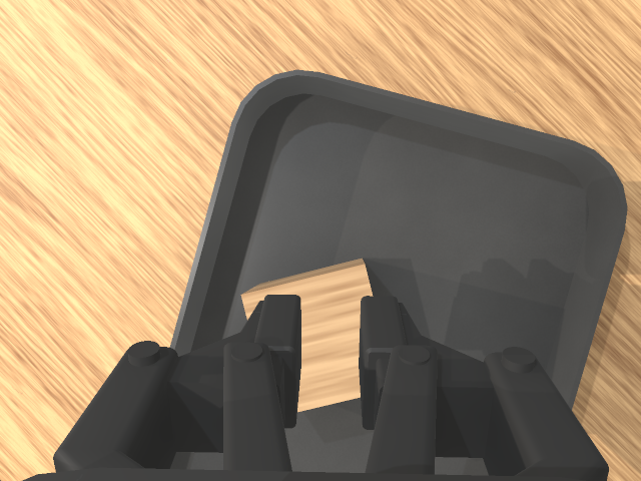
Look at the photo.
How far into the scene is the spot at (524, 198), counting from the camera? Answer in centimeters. 26.2 centimeters
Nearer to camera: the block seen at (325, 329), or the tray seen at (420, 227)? The block
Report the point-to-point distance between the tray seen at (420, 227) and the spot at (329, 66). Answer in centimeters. 8.3 centimeters
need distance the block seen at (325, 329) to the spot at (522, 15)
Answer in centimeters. 16.5 centimeters
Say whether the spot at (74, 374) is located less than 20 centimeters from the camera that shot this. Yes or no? No
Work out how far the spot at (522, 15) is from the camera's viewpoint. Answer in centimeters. 26.4 centimeters
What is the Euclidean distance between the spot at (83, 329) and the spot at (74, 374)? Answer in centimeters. 2.1 centimeters
